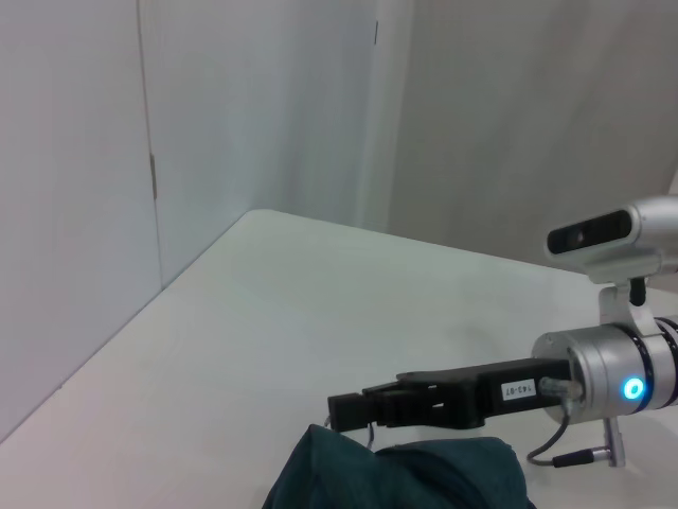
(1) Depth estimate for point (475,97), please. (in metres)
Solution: 1.40
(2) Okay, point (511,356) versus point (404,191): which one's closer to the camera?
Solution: point (511,356)
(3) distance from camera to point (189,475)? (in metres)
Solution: 0.48
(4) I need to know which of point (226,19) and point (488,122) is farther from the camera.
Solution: point (488,122)
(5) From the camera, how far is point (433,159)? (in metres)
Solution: 1.49
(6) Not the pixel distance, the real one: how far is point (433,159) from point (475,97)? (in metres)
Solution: 0.17
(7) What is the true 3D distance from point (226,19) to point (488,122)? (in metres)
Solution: 0.91
